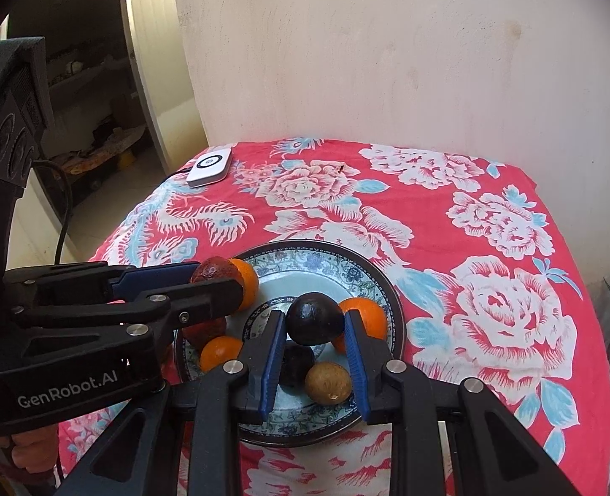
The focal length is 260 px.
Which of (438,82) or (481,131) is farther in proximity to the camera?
(481,131)

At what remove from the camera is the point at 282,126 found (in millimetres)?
393

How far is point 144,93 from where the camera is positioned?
1.024 meters

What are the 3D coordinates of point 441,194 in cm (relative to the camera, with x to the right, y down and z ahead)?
(15.1, -6.0, 25.7)

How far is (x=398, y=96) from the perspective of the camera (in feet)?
0.995

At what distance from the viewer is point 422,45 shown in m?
0.238

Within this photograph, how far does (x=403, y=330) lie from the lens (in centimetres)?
13.7

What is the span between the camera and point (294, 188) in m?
0.292

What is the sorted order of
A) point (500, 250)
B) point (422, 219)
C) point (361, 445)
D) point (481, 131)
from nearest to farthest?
point (361, 445) → point (500, 250) → point (422, 219) → point (481, 131)

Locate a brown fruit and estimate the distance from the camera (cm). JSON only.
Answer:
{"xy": [328, 382], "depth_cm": 11.5}

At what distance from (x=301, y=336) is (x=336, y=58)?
356 mm

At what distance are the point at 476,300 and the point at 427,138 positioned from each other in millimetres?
272

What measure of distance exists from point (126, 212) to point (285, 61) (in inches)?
69.64

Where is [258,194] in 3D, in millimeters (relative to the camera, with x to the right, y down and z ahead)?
(-55, -63, 300)

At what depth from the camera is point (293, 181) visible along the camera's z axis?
12.22 inches

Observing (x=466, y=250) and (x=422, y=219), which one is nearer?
(x=466, y=250)

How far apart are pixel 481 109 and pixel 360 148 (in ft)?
0.650

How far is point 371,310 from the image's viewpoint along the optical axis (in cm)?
13.3
